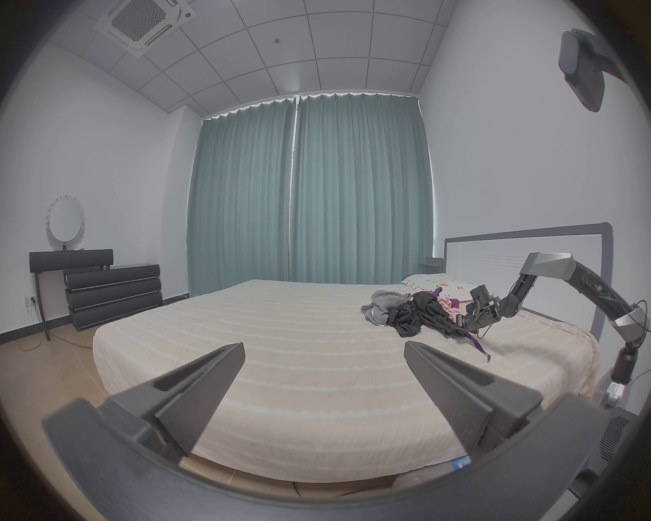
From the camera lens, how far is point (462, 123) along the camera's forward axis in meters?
1.03

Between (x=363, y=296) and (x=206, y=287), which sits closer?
(x=363, y=296)

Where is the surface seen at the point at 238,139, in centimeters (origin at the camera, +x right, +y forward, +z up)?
(-122.7, 202.8, 170.6)

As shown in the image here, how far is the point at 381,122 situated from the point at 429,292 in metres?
2.20

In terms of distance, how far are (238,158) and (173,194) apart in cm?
103.9

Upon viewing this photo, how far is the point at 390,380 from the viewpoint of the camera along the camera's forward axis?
36.8 cm

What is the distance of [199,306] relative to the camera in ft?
2.71

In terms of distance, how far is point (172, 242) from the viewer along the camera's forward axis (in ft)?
6.35

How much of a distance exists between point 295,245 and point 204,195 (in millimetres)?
1562

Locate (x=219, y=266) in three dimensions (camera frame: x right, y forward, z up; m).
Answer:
(-1.416, 2.155, -0.080)

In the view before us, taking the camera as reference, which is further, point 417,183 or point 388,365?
point 417,183

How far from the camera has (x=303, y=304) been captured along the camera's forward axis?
0.99 meters

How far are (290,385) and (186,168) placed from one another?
305.6 cm

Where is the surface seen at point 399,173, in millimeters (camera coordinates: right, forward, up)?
(889, 1858, 1031)

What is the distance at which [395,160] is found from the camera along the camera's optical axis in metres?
1.85

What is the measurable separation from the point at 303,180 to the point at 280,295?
1.43 m

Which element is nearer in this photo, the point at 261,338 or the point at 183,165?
the point at 261,338

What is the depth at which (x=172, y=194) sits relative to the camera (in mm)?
1848

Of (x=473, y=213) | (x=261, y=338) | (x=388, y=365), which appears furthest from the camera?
(x=473, y=213)

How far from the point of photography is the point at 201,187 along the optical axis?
6.931ft

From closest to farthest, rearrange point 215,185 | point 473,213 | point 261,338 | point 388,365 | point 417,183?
point 388,365 → point 261,338 → point 473,213 → point 417,183 → point 215,185

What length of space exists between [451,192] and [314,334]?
1.77m

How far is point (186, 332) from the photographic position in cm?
52.8
